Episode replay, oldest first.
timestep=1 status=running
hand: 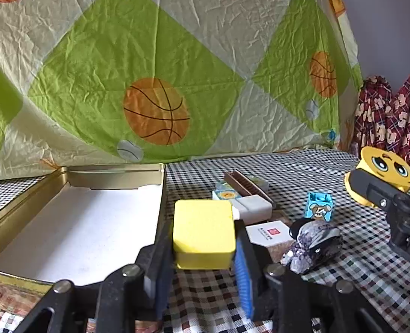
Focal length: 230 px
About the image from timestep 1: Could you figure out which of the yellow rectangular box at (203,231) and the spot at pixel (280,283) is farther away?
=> The yellow rectangular box at (203,231).
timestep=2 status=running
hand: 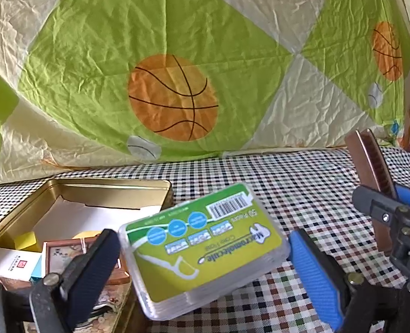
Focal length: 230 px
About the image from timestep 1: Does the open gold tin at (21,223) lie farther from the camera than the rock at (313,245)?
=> Yes.
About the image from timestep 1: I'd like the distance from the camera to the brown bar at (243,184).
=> Around 33.3 centimeters.
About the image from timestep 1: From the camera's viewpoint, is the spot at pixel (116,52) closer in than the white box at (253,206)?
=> No.
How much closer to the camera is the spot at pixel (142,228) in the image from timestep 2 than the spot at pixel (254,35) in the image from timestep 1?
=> 42.9 centimeters.
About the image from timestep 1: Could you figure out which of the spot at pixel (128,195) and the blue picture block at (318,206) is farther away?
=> The spot at pixel (128,195).
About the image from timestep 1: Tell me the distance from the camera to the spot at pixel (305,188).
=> Around 40.0 centimeters.
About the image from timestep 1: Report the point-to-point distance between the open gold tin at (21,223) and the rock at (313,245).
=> Around 33.5 centimeters.
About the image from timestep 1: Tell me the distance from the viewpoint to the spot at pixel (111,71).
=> Around 43.8 centimeters.
